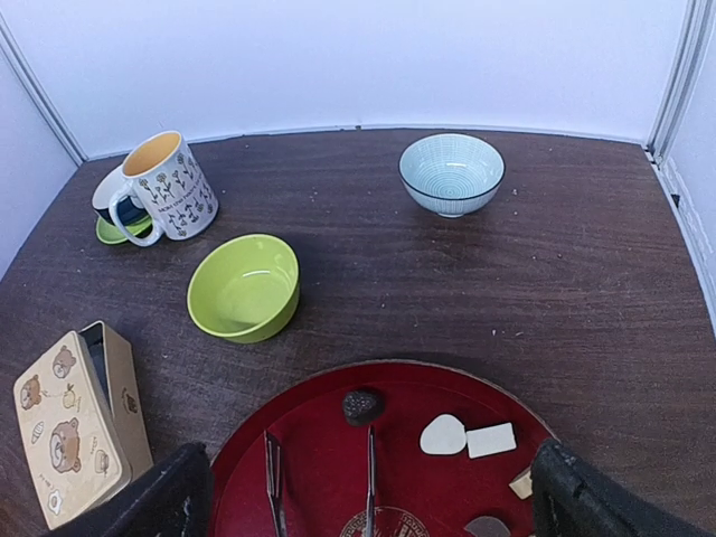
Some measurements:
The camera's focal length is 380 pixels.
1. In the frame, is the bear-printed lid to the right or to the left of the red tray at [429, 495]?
Left
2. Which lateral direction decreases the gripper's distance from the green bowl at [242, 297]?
Left
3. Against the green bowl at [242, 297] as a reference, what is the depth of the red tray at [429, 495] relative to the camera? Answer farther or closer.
Closer
